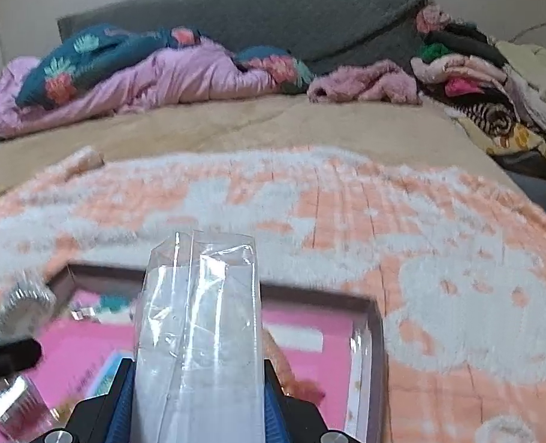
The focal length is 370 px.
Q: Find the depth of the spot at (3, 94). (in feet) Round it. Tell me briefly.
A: It's 4 ft away.
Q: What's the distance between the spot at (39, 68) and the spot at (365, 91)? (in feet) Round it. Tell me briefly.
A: Straight line: 4 ft.
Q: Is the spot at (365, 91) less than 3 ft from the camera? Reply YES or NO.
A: NO
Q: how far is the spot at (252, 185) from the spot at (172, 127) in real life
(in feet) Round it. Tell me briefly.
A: I'd say 2 ft.
